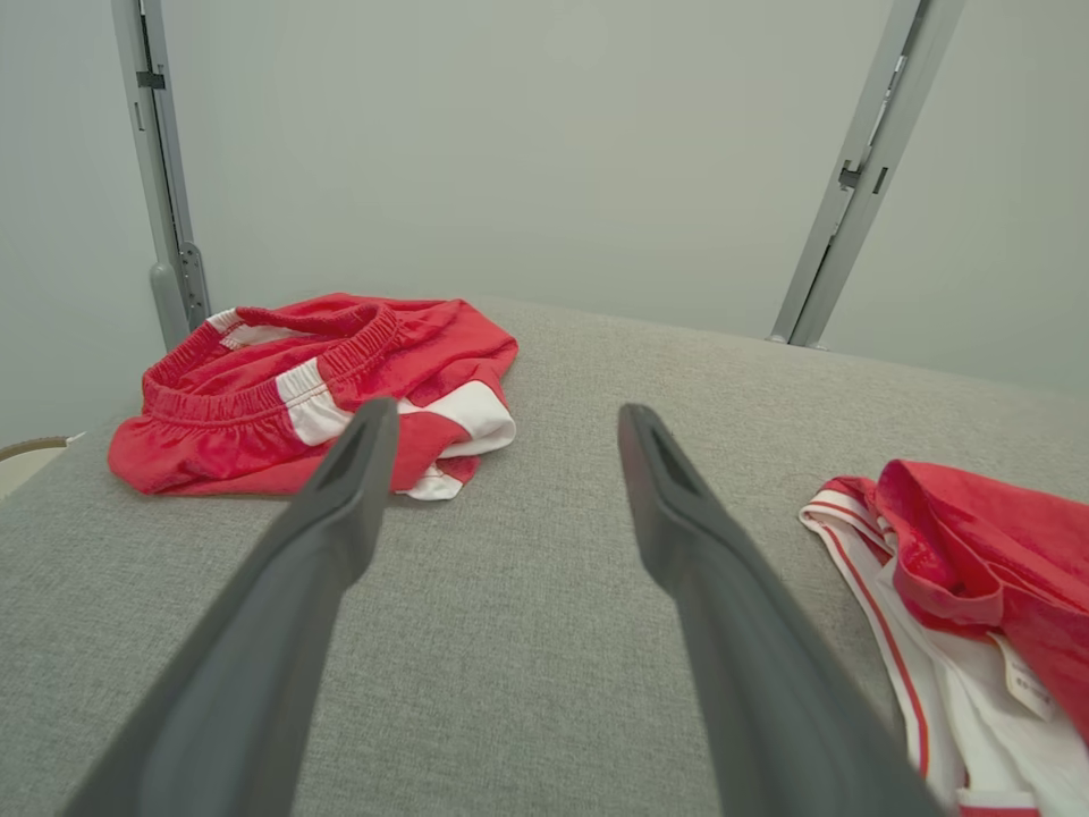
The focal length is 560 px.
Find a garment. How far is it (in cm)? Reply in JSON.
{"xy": [255, 393], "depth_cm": 28.3}
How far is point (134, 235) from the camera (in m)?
0.752
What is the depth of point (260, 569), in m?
0.069
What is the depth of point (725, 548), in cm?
7.4
